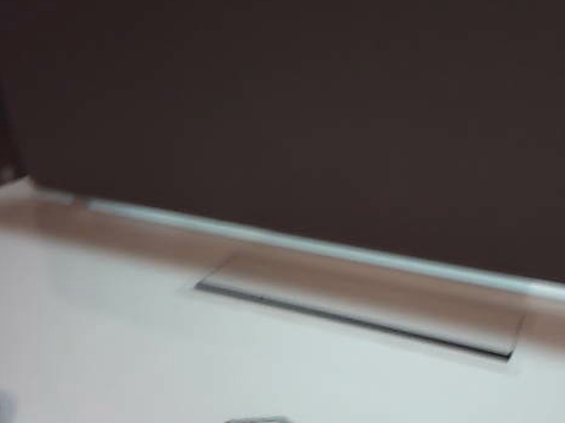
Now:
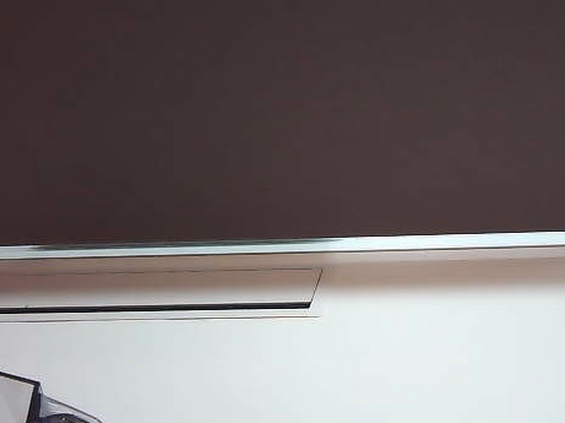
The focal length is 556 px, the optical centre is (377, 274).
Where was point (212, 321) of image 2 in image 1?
[421, 355]
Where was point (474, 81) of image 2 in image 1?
out of view
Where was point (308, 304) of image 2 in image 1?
[508, 356]
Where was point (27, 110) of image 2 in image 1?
[292, 123]
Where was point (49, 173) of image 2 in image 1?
[298, 179]
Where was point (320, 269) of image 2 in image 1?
[523, 316]
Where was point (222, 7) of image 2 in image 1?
[490, 56]
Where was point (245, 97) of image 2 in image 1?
[491, 142]
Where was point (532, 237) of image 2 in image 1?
out of view
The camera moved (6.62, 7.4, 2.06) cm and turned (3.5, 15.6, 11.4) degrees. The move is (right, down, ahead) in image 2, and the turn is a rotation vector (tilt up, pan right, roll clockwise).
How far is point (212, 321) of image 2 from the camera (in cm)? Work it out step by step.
Match in image 1: (421, 355)
Lens distortion: small
Corrected for the turn = (421, 355) rotated by (-3.5, -15.6, -11.4) degrees = (288, 396)
Shift in x = 288 - 212 = 76 px
Pixels from centre = 288 - 377 = -89 px
Depth = (focal length * move right - pixels from centre * move ahead) / shift = (556 * 6.62 - (-89) * 2.06) / 76 = (3680.72 - (-183.34)) / 76 = 3864.06 / 76 = 50.8 cm
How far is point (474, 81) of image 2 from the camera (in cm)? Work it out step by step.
Match in image 1: out of view, so can't triangulate
Estimated depth ≈ 54.2 cm
